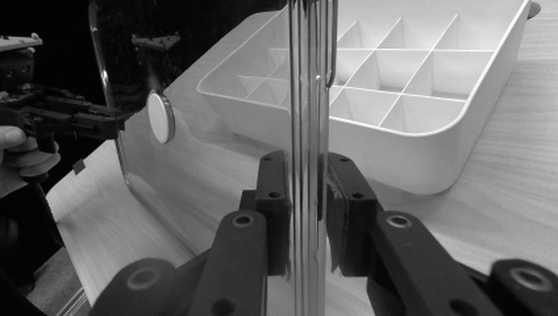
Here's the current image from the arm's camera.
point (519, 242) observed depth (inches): 7.0
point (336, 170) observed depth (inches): 3.6
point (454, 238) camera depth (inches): 7.6
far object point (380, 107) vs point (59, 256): point (59, 256)
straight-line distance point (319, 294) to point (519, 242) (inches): 6.4
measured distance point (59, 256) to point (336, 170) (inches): 72.9
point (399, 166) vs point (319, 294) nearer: point (319, 294)
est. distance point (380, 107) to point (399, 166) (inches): 3.1
